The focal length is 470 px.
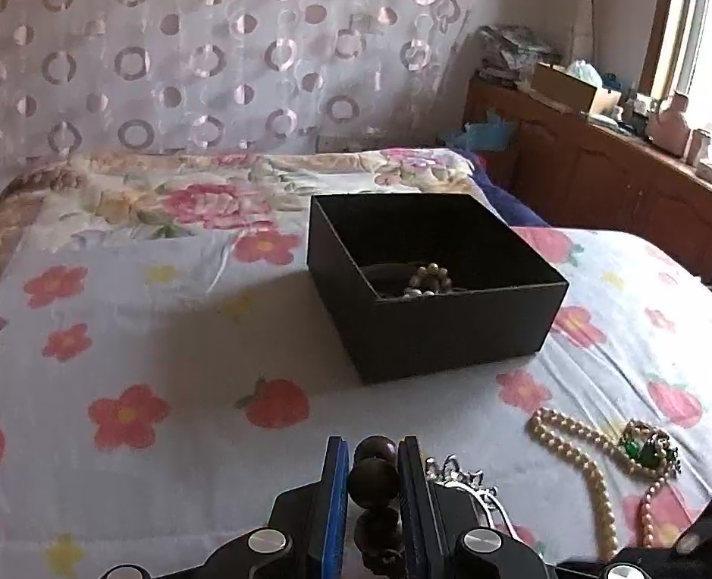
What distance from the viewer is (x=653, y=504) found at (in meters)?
0.191

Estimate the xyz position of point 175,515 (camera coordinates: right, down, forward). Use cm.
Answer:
(-7.8, 9.4, 17.1)

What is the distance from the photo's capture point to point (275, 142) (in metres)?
2.046

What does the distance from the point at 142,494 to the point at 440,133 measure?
7.563 feet

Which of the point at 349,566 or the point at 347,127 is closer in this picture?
the point at 349,566

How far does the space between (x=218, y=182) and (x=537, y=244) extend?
3.106 ft

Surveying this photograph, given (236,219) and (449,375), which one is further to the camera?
(236,219)

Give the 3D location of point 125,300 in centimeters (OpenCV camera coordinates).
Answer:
(-15.7, 0.4, 29.0)

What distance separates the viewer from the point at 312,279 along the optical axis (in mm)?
332

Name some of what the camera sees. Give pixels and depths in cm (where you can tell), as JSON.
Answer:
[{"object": "black box", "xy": [436, 282]}, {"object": "floral-quilted bed", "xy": [163, 366], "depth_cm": 24.5}]

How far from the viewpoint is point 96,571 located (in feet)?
0.462

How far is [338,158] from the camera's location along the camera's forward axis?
4.511ft

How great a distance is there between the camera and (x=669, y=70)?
1.565 meters

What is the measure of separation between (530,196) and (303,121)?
3.471 feet

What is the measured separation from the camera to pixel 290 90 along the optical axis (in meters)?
1.933

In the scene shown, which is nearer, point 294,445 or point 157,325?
point 294,445

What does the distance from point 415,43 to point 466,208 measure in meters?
1.946

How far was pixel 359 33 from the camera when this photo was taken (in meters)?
1.865
